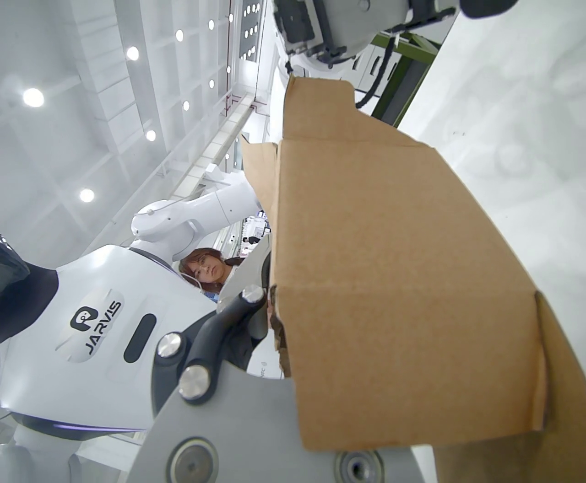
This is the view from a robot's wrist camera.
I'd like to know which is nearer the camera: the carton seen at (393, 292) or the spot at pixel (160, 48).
The carton seen at (393, 292) sits closer.
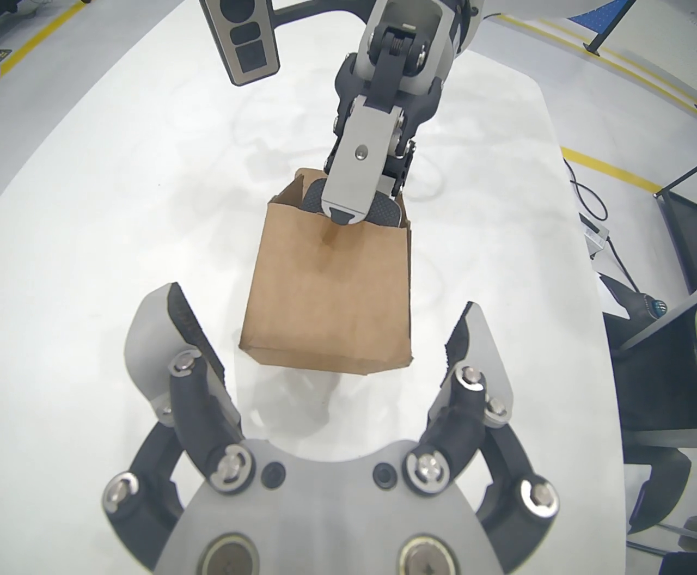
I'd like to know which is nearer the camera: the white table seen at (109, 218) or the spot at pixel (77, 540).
The spot at pixel (77, 540) sits closer.
